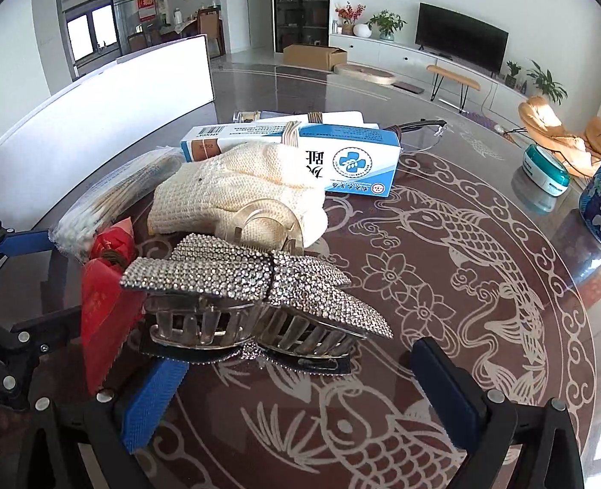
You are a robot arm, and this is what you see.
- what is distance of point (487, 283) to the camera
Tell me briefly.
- 13.3 centimetres.
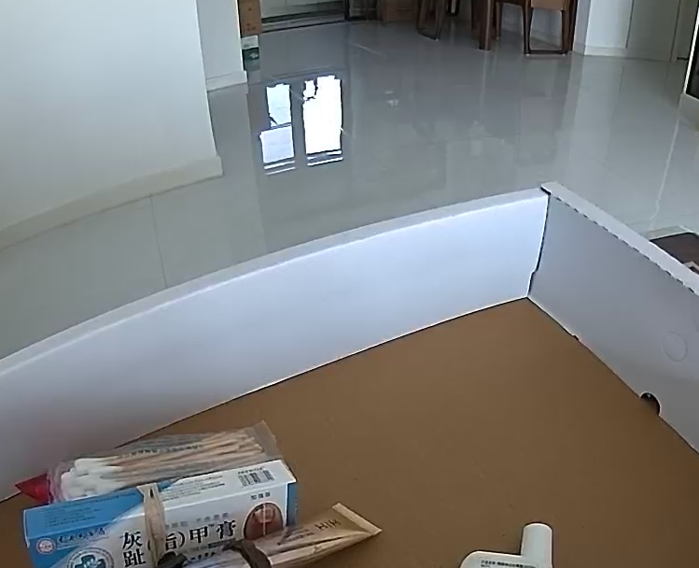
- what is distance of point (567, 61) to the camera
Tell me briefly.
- 372.1 centimetres.
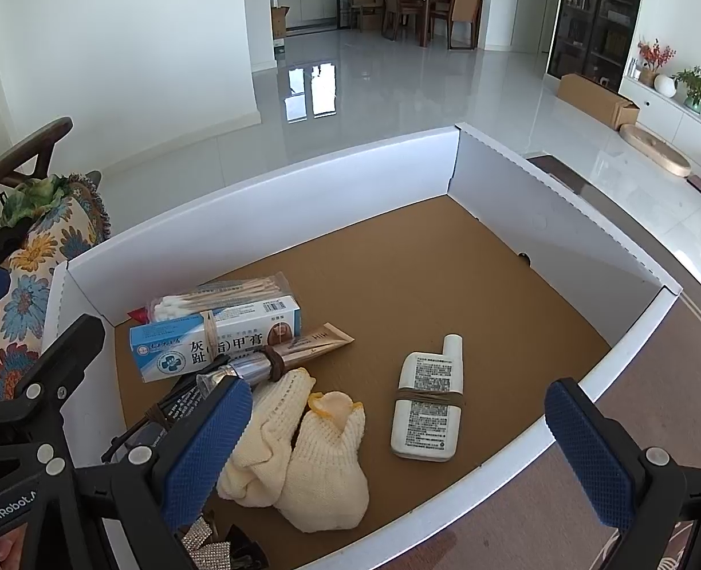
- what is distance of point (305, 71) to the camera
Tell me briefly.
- 262.4 centimetres.
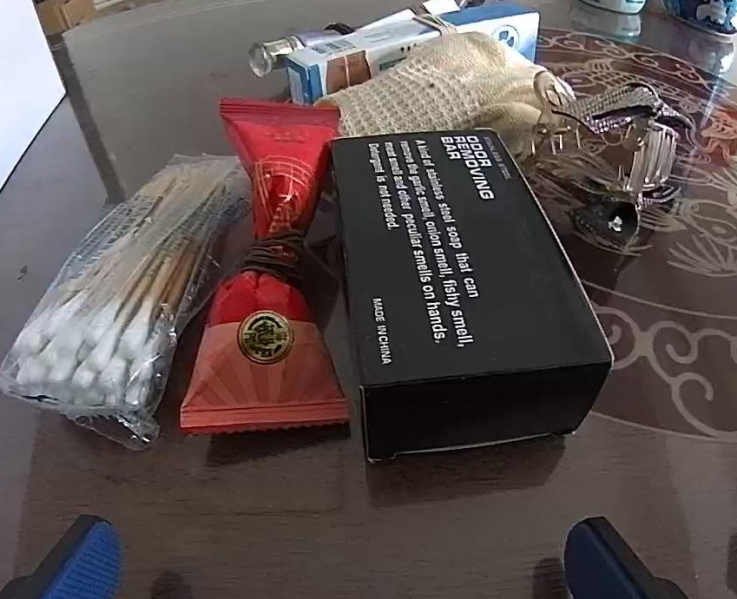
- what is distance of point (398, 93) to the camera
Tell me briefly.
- 19.8 centimetres.
